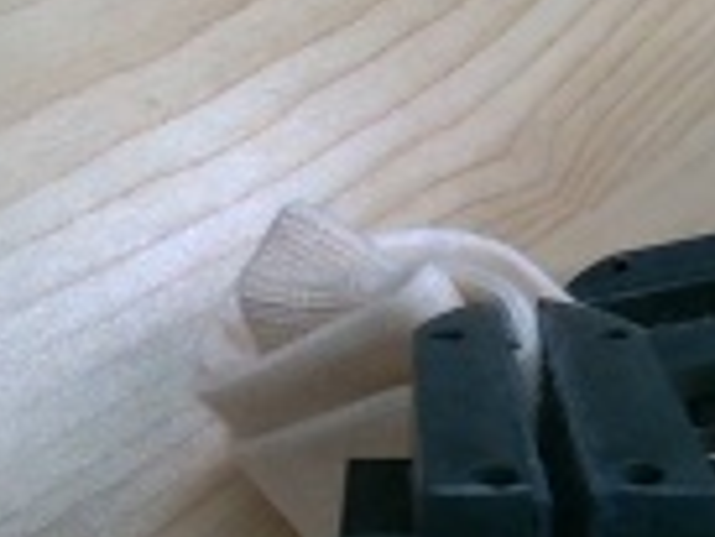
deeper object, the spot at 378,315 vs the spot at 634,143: spot at 634,143
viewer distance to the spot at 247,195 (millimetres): 188
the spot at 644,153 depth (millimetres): 228
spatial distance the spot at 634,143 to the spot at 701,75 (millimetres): 33
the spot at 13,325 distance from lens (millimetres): 161
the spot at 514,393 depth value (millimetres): 89
